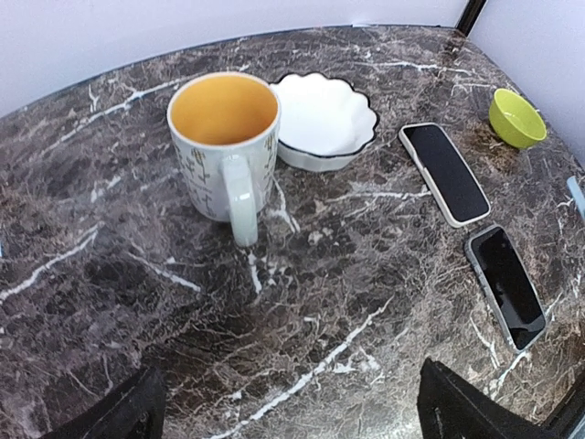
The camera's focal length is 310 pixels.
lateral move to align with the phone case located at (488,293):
right: 22.3 centimeters
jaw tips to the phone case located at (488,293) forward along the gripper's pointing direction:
17.4 centimeters
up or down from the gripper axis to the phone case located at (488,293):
down
